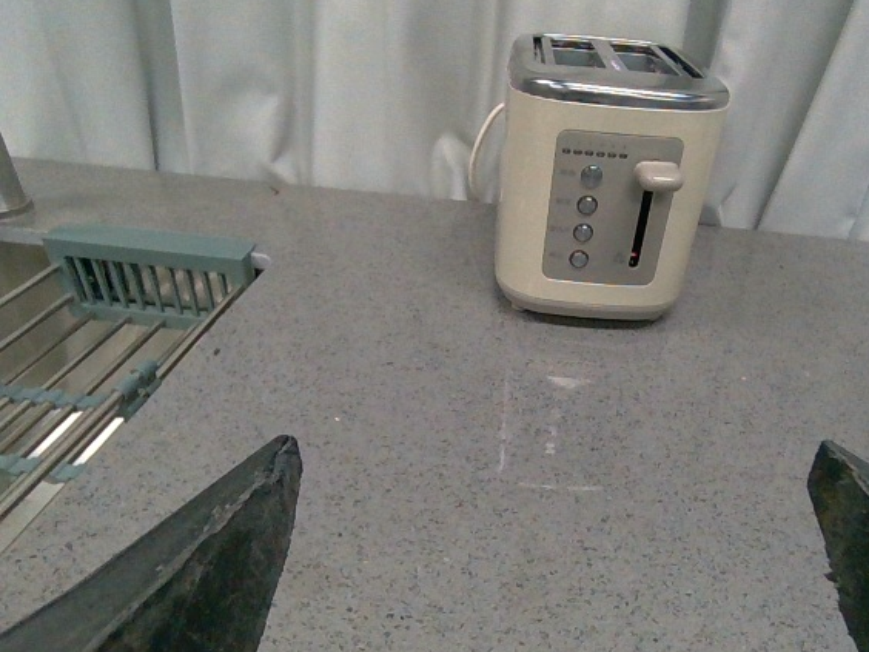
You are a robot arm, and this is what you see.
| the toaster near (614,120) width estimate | 0.145 m |
